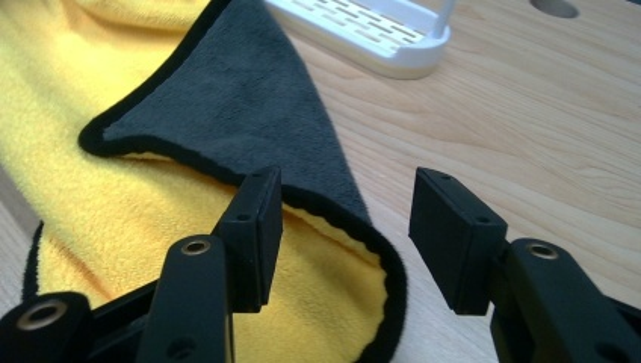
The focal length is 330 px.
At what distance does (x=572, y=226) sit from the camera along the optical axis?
17.2cm

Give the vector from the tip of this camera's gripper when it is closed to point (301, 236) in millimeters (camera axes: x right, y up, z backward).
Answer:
(-17, -19, -39)

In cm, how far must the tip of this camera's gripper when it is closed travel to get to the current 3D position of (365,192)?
6.3

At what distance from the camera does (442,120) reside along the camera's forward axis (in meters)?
0.21

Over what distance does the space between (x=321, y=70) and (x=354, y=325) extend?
0.566 ft

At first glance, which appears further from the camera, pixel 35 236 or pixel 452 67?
pixel 452 67

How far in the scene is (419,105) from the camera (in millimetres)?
221

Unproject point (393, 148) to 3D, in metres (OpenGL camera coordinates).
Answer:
(0.044, 0.019, -0.195)

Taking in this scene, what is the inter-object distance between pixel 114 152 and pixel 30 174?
3.9 centimetres

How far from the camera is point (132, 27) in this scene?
23.6 cm

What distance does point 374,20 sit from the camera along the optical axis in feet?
0.85

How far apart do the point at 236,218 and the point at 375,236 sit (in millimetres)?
89

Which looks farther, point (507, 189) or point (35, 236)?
point (507, 189)

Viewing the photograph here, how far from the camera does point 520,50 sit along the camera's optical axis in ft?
0.91

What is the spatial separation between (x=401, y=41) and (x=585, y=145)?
142mm

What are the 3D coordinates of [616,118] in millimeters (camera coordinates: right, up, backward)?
(210, 44, -231)

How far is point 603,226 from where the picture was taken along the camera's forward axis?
174 millimetres

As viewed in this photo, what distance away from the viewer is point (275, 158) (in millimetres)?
178

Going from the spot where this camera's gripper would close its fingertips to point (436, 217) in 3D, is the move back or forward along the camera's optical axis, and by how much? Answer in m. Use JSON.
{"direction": "back", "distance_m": 0.025}

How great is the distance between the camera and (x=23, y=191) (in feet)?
0.52

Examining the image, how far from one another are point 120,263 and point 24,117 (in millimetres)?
118

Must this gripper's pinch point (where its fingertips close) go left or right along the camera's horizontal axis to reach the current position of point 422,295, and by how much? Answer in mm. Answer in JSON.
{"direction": "right", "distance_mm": 36}

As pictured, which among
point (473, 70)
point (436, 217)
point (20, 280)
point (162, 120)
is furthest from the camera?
point (473, 70)

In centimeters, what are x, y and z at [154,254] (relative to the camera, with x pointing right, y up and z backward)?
(-6.9, -3.1, -13.7)

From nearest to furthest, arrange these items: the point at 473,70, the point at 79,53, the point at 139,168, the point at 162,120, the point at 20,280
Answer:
the point at 20,280 < the point at 139,168 < the point at 162,120 < the point at 79,53 < the point at 473,70

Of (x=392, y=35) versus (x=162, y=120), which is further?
(x=392, y=35)

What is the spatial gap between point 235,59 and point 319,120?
79 mm
